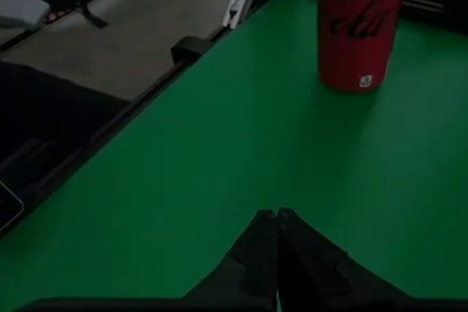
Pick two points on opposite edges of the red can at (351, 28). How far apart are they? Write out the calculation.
True size ≈ 6.3 cm
Endpoints: (318, 28), (395, 28)
Apparent size = 395 - 318 = 77 px
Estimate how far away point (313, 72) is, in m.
0.357
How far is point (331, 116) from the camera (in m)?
0.318
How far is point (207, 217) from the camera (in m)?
0.263
